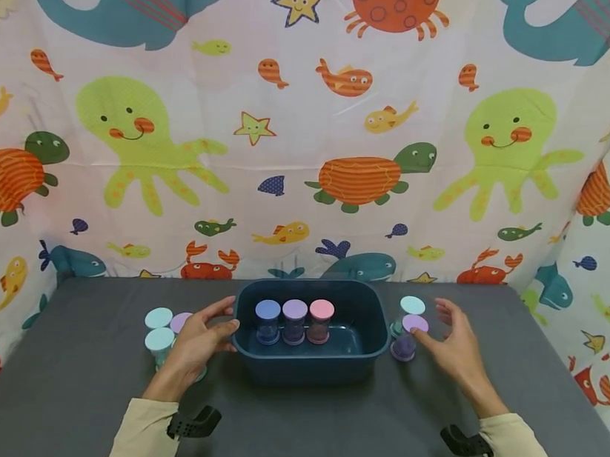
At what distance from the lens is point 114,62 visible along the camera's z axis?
19.72 inches

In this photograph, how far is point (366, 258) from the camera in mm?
787

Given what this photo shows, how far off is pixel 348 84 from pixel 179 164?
319 mm

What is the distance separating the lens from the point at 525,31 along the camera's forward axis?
487 millimetres

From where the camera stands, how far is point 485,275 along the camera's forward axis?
0.832 meters

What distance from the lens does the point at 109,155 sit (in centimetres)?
60.3

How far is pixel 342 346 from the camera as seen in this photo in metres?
0.697

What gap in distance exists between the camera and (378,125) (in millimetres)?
566

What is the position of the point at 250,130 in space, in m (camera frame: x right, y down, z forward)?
(-0.087, -0.175, 0.568)

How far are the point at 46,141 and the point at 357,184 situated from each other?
1.740 ft

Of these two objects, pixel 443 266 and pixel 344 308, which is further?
pixel 443 266

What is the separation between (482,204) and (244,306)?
50.6 cm

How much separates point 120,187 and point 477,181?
0.652 metres

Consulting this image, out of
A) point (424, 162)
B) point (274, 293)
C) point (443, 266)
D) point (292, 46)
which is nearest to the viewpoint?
point (292, 46)

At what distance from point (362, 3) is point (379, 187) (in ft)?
1.039

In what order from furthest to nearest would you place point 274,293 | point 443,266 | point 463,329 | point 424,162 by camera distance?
point 443,266 → point 274,293 → point 424,162 → point 463,329

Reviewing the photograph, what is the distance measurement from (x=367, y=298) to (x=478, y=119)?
398 millimetres

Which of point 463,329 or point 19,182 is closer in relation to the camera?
point 463,329

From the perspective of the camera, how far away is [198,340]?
490 millimetres

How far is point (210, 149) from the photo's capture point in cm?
59.7

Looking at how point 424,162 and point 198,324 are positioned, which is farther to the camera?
point 424,162

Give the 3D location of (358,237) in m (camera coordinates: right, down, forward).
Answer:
(0.110, 0.021, 0.742)

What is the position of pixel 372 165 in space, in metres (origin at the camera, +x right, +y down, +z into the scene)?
(0.116, -0.121, 0.615)
